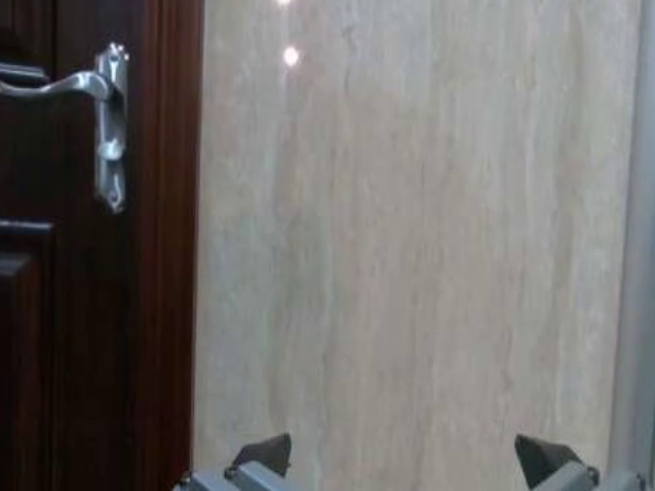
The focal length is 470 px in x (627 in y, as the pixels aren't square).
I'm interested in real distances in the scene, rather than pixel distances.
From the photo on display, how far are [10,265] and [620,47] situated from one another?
2.478 feet

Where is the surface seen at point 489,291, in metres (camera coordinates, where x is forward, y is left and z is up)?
(0.530, -0.189, -0.040)

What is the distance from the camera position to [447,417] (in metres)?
0.527

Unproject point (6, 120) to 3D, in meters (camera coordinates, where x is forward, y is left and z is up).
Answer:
(0.596, 0.369, 0.106)

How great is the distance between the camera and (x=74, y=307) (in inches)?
23.65

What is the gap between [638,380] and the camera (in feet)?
1.652

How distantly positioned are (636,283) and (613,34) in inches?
8.90

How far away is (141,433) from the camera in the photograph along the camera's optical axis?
49.6 centimetres

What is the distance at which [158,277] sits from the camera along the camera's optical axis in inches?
19.41

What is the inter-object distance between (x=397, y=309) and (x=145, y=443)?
0.286 m

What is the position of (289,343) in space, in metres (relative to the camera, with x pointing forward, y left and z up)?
(0.518, 0.041, -0.081)

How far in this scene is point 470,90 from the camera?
52.8 cm

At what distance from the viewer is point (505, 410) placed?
53.1cm

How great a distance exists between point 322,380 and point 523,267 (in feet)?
0.839

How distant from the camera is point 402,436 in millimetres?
525

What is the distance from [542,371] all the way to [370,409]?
0.213 metres

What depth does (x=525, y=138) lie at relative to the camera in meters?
0.533

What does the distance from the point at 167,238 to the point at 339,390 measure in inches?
8.53
